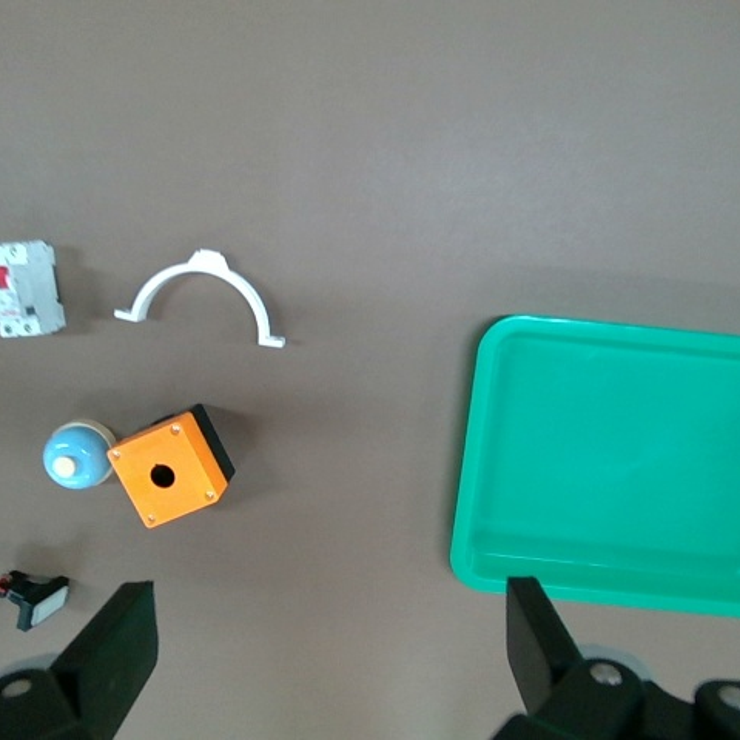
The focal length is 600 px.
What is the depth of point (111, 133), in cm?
50.7
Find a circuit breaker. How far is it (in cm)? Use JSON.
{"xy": [16, 293], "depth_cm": 47.9}
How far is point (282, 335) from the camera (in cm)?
54.3
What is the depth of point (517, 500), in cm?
56.9
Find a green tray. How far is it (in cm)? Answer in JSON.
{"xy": [652, 469], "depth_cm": 55.7}
